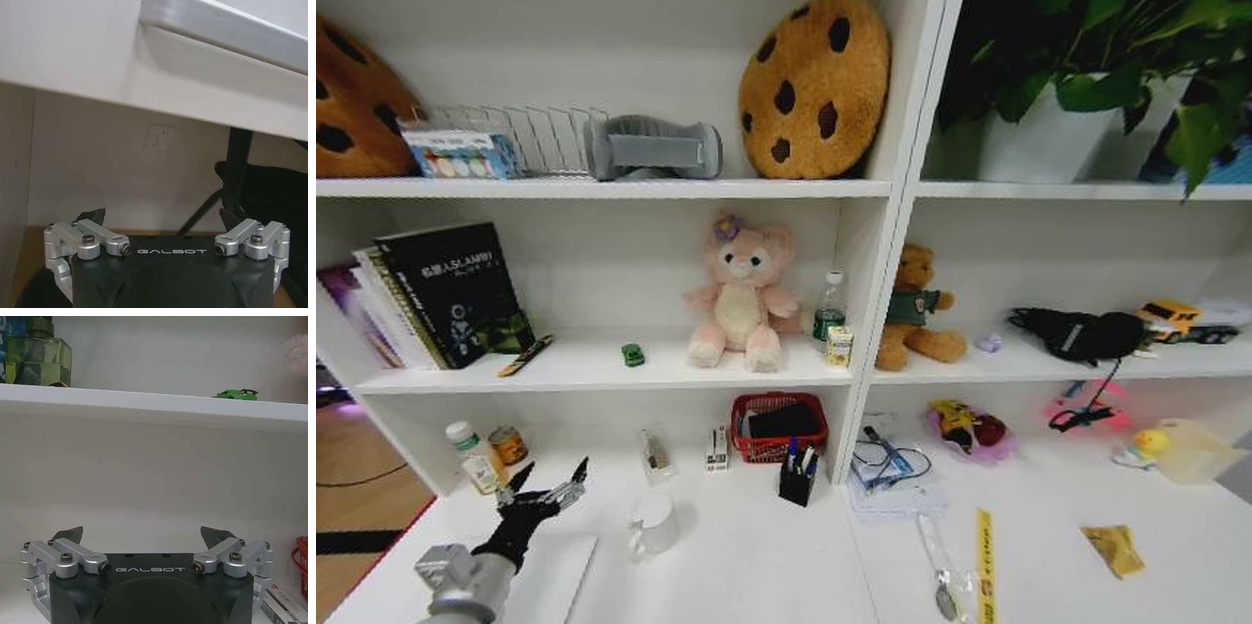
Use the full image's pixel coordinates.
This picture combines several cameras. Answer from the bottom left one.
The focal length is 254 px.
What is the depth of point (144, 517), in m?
0.542
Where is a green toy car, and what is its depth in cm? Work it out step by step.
Location: (236, 393)
Edges: (220, 392), (256, 395)
Size in pixels = sqrt((256 - 220)^2 + (395 - 392)^2) = 36 px
Actual size: about 4.7 cm
Distance = focal length * actual size / size in pixels = 254 * 4.7 / 36 = 33.2 cm
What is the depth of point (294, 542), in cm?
54.2
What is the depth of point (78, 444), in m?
0.524
